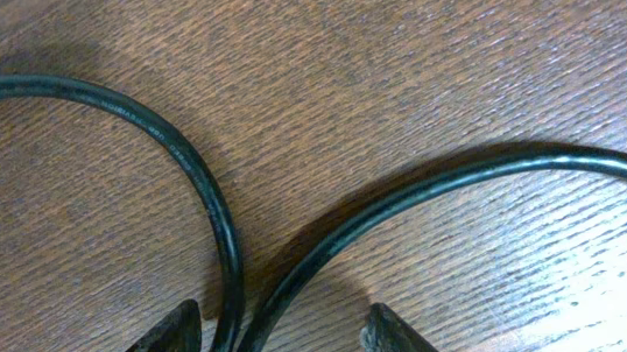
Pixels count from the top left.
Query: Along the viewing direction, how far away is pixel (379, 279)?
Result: approx. 10.0 centimetres
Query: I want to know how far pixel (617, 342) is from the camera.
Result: approx. 9.9 centimetres
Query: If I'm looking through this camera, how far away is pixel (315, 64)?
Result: approx. 9.7 centimetres
